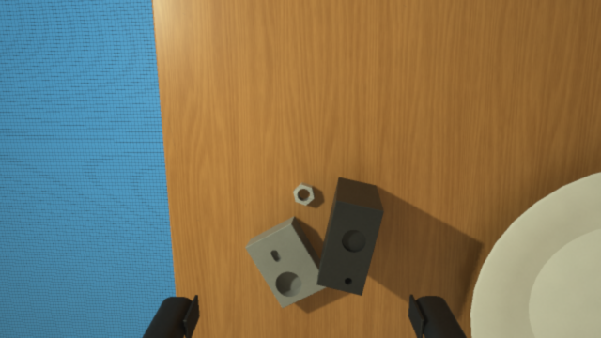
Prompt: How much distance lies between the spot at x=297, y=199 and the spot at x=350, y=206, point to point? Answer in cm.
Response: 8 centimetres.

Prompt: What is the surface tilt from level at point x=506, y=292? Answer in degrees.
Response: 20 deg.

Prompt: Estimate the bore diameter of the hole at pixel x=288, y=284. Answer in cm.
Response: 2 centimetres.

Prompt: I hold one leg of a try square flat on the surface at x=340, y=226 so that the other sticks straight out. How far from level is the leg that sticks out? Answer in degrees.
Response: 90 deg.

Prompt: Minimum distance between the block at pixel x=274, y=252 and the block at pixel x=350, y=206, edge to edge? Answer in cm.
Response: 1 centimetre.

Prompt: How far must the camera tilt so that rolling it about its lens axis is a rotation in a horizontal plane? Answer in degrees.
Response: 13 deg.

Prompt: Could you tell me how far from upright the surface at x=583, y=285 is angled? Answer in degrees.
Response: 90 deg.

